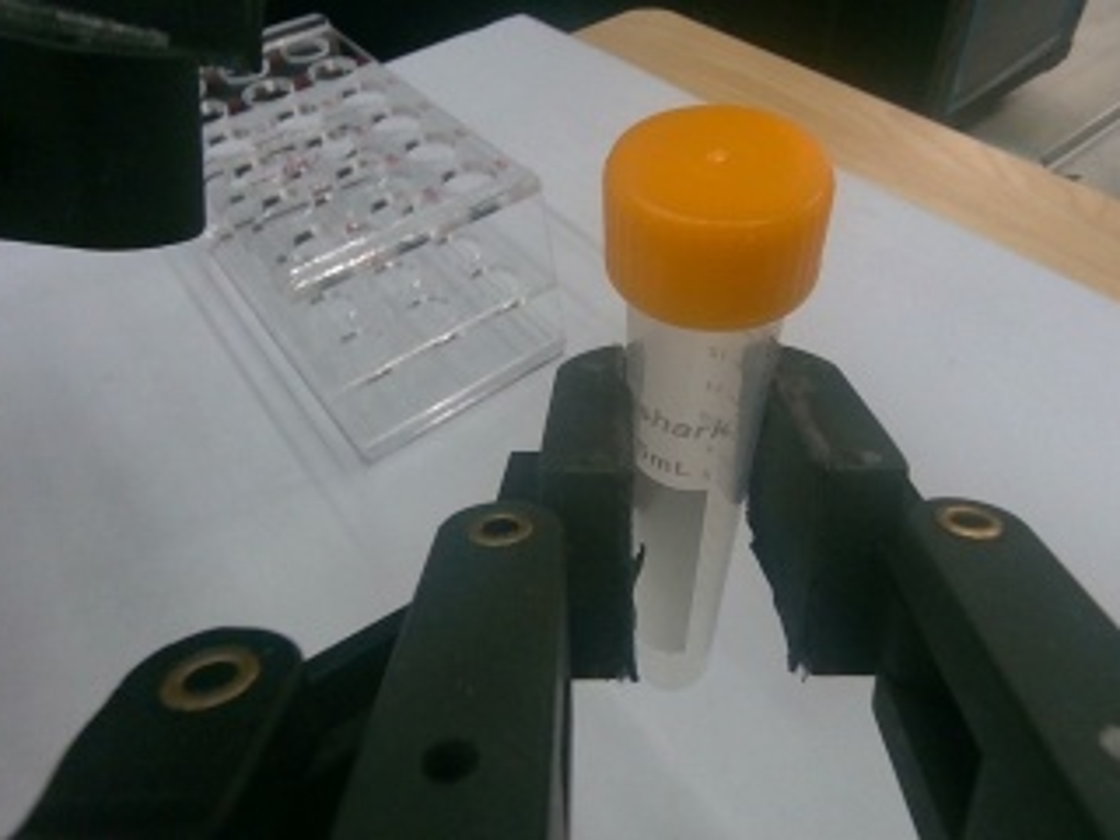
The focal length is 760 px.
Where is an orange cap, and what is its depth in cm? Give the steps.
Pixel: (715, 169)
Edge pixels: (719, 106), (719, 327)
Span in the image = 327 − 106 = 221 px
Actual span ≈ 1.9 cm
Depth = focal length × actual span / span in the image = 760 × 1.9 / 221 = 6.5 cm
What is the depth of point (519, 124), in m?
0.385
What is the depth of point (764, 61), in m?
0.469
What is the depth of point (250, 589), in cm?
21.8
